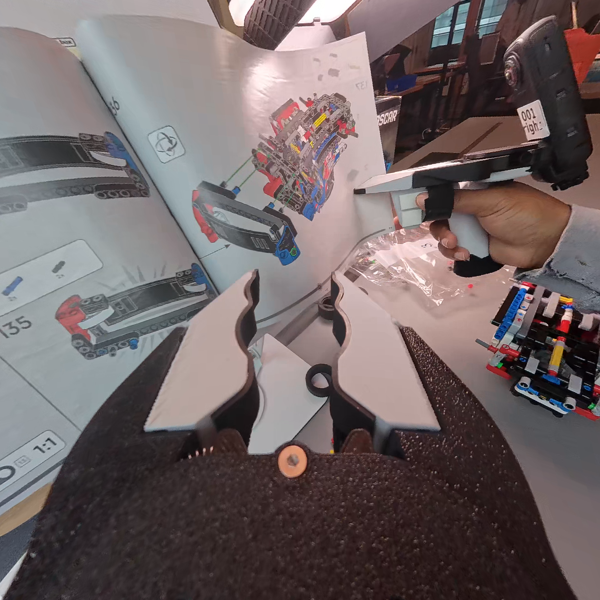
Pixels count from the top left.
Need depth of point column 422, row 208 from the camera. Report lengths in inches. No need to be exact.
Point column 422, row 208 sits about 10 inches away.
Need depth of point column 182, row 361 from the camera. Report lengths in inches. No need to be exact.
Point column 182, row 361 sits about 3 inches away.
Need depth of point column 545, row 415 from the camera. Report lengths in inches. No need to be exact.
Point column 545, row 415 sits about 11 inches away.
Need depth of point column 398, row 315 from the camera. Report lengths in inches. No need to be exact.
Point column 398, row 315 sits about 16 inches away.
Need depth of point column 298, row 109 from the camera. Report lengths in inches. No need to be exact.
Point column 298, row 109 sits about 8 inches away.
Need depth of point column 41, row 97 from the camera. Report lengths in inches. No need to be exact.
Point column 41, row 97 sits about 5 inches away.
